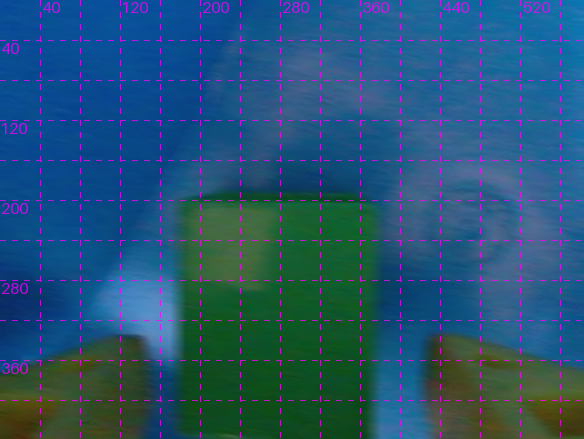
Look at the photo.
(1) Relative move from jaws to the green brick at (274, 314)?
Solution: left by 2 mm, up by 11 mm, back by 1 mm
